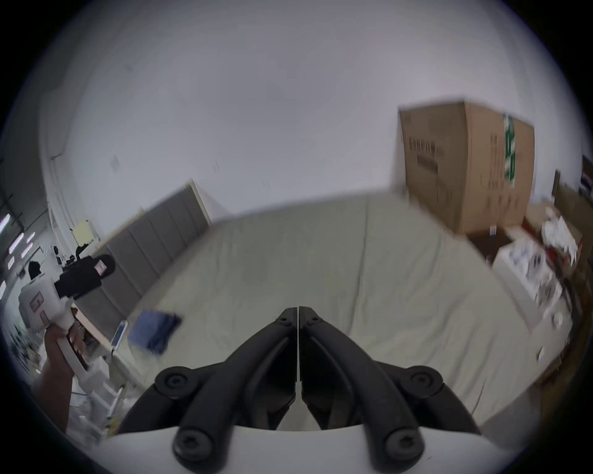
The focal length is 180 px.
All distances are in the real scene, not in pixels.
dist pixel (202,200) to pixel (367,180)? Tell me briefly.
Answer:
About 1252 millimeters.
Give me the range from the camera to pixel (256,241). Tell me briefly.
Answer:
Looks like 858 millimeters.
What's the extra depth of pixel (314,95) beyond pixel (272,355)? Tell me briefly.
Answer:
About 729 millimeters further away.
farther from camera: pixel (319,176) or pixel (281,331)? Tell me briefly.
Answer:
That's pixel (319,176).
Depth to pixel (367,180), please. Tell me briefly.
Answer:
1031 millimeters from the camera.
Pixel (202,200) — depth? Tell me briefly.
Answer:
I'd say 1282 millimeters.
